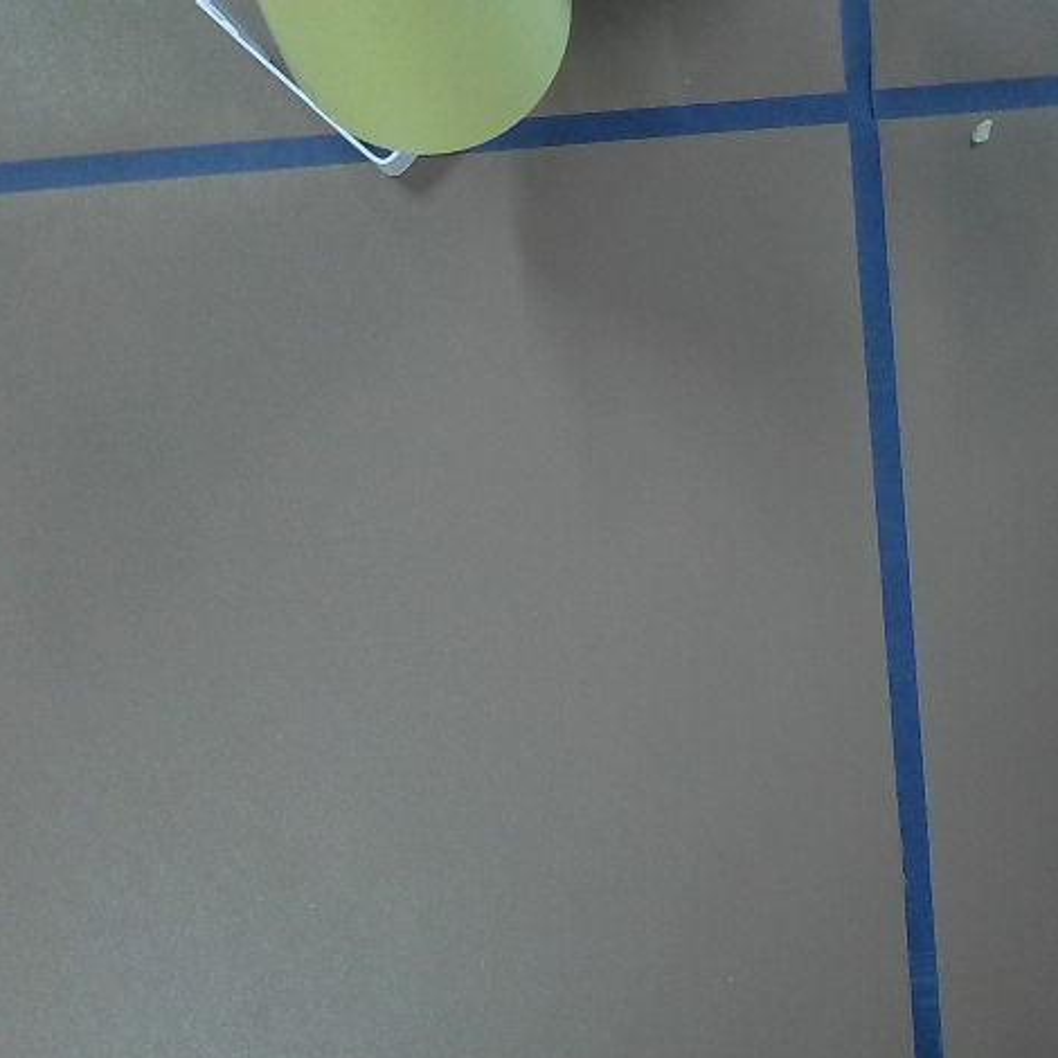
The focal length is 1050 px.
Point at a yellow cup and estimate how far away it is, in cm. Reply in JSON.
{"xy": [422, 77], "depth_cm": 23.3}
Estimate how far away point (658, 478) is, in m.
0.356
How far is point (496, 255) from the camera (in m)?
0.350
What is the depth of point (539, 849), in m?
0.364
